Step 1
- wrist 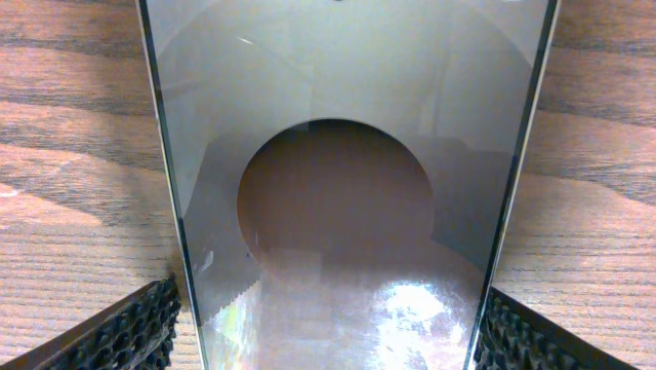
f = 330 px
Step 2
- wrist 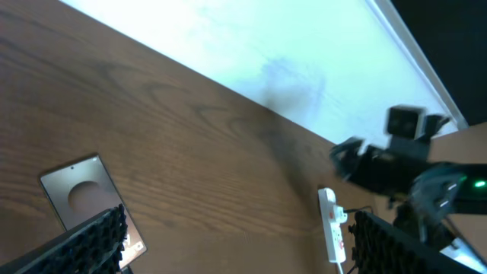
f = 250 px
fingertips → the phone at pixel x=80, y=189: 34.0 cm
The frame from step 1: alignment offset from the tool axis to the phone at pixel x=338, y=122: right by 0.3 cm, then up by 5.3 cm
